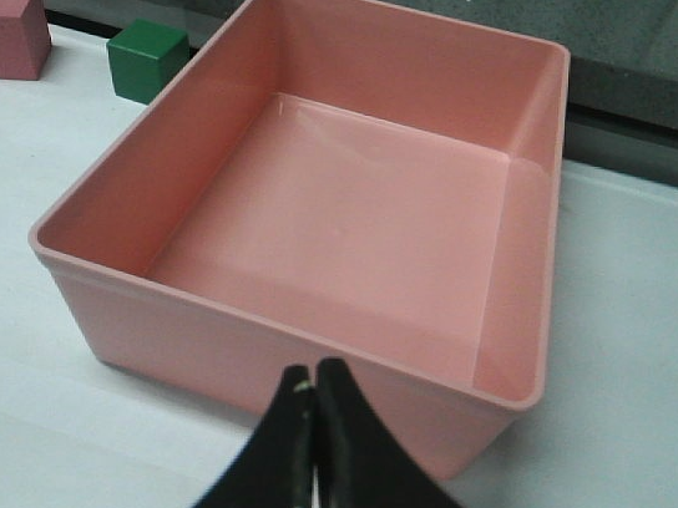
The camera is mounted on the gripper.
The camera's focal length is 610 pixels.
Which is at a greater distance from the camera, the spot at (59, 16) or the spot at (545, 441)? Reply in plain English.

Probably the spot at (59, 16).

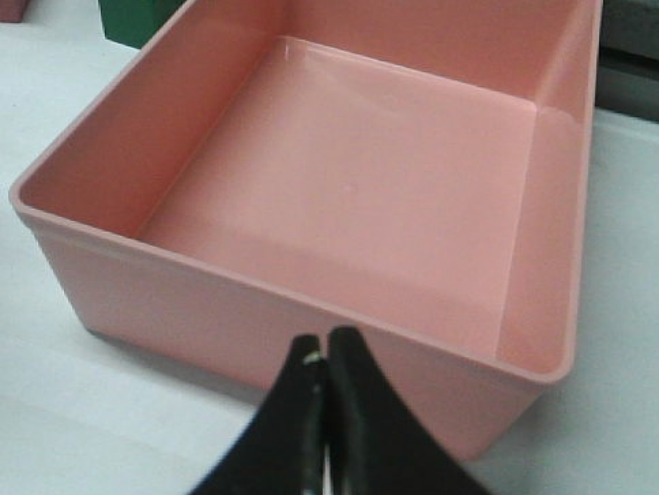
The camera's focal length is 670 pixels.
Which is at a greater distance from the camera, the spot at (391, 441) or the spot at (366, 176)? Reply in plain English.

Probably the spot at (366, 176).

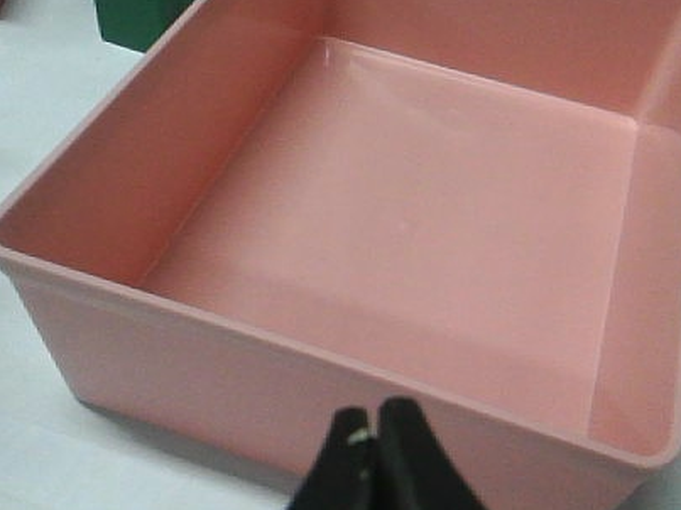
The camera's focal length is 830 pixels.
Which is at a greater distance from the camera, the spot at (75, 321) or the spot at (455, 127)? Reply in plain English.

Probably the spot at (455, 127).

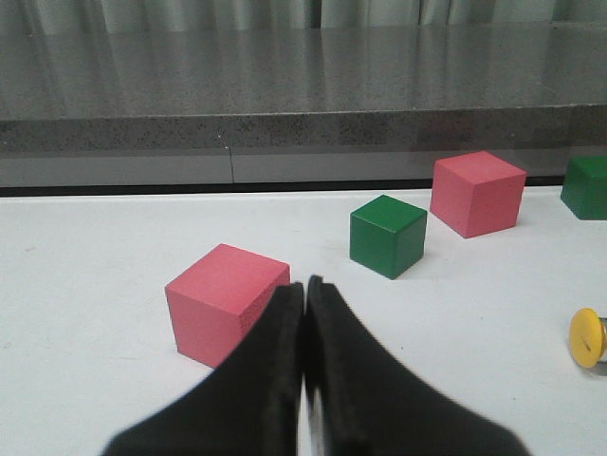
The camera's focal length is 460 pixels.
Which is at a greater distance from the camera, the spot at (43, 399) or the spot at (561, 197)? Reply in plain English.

Probably the spot at (561, 197).

